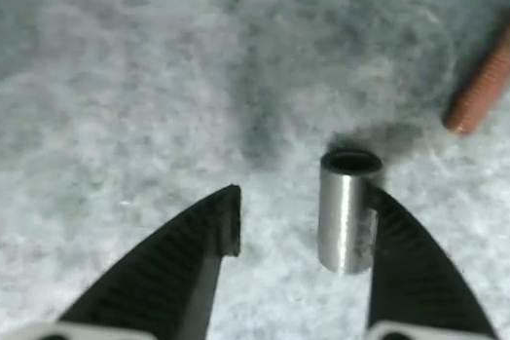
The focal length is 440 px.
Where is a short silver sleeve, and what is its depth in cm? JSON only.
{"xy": [347, 213], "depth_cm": 12.0}
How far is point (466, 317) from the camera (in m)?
0.080
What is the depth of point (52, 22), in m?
0.112
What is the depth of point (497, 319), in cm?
16.4
